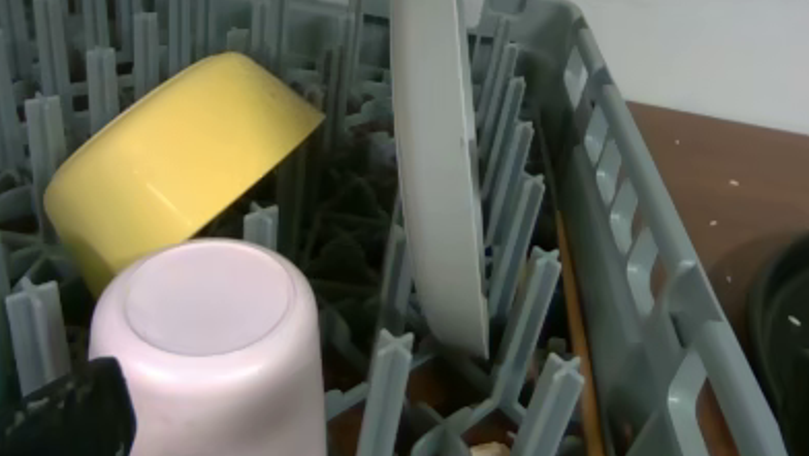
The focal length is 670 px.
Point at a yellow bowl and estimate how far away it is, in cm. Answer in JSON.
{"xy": [168, 164], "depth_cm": 25.3}
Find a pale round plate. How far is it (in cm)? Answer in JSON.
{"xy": [430, 48], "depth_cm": 20.0}
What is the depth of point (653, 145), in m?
0.554
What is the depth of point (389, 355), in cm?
19.7
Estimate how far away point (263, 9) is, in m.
0.490
